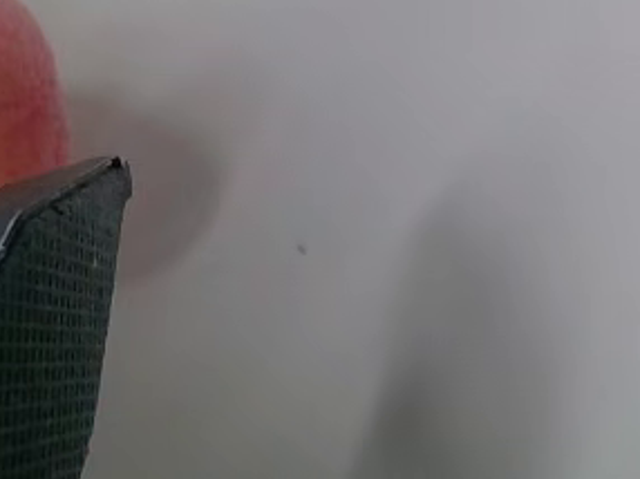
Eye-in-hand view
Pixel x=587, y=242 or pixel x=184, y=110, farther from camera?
pixel x=184, y=110
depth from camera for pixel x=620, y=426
14.9cm
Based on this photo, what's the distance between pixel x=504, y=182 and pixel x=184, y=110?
7.3cm
